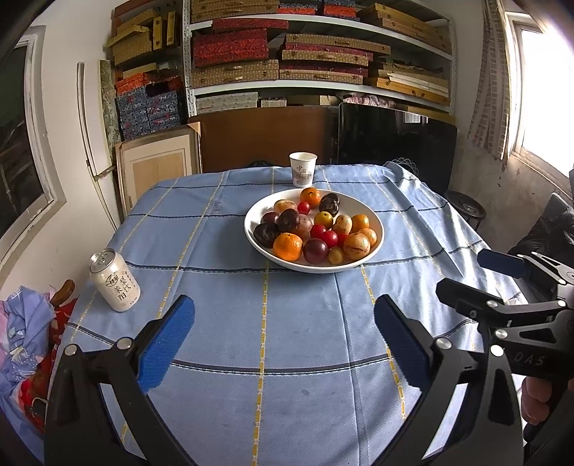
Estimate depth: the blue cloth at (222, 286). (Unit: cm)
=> roughly 32.4 cm
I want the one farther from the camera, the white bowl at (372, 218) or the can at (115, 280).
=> the white bowl
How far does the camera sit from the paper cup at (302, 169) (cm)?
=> roughly 55.6 cm
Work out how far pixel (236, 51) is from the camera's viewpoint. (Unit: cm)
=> roughly 89.1 cm
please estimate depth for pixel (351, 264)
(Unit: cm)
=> roughly 30.9 cm
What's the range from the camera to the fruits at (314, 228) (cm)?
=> roughly 38.1 cm
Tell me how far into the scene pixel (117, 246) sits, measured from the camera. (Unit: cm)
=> roughly 38.5 cm
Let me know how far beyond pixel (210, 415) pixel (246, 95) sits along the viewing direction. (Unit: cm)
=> roughly 100.2 cm
